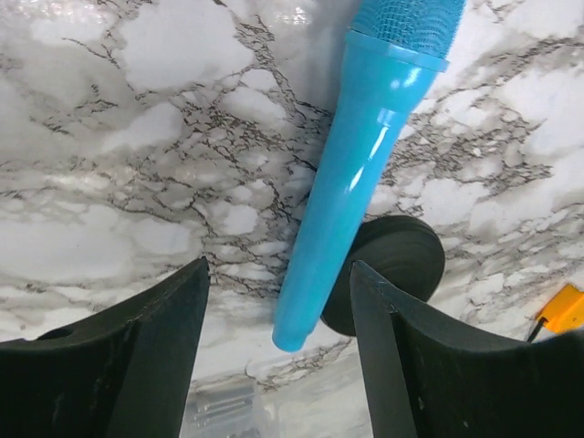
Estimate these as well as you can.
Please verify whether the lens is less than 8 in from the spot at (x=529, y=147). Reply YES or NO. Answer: NO
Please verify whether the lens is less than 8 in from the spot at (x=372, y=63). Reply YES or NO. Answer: YES
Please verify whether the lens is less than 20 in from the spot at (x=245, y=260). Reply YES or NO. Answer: YES
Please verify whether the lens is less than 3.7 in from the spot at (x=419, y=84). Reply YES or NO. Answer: NO
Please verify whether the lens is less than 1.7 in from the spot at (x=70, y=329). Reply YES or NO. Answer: NO
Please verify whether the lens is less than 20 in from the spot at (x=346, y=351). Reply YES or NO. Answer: YES
